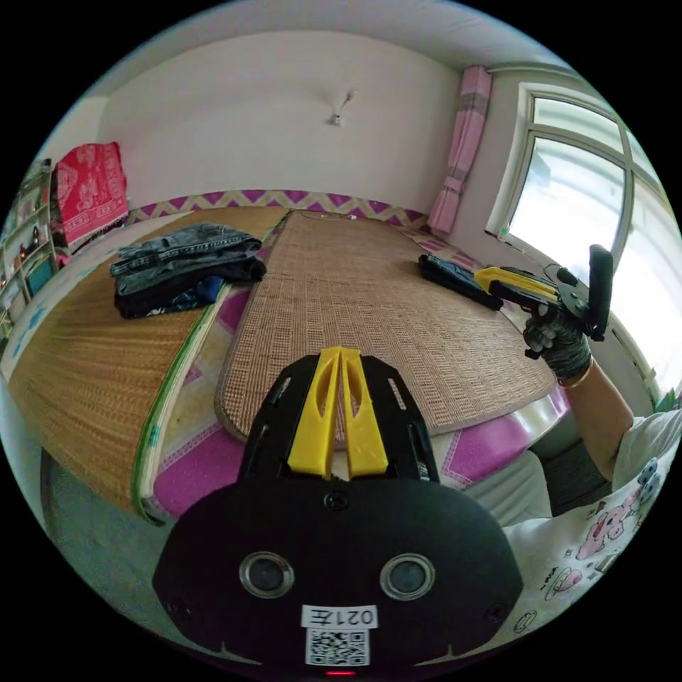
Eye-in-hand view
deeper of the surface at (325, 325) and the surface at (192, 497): the surface at (325, 325)
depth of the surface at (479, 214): 1.168 m
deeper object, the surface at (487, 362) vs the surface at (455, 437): the surface at (487, 362)
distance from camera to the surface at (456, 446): 0.249 m
